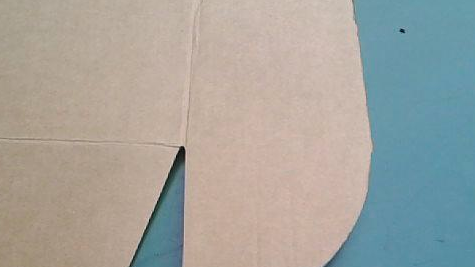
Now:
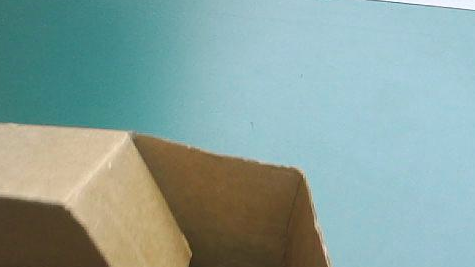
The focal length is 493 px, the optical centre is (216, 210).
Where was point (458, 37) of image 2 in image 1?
out of view
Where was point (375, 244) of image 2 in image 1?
out of view
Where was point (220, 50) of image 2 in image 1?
out of view
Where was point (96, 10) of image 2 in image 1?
out of view
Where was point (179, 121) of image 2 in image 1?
out of view
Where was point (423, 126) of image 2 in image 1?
out of view
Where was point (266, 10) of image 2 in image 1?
out of view
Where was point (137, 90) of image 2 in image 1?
out of view
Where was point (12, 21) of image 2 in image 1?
out of view
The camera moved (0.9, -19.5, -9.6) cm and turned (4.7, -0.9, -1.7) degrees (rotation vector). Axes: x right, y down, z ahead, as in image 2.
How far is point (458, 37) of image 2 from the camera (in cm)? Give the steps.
Same point in image 1: out of view, so can't triangulate
Depth by eye: about 57.3 cm
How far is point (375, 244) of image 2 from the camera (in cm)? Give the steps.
Same point in image 1: out of view, so can't triangulate
Depth by eye: about 44.8 cm
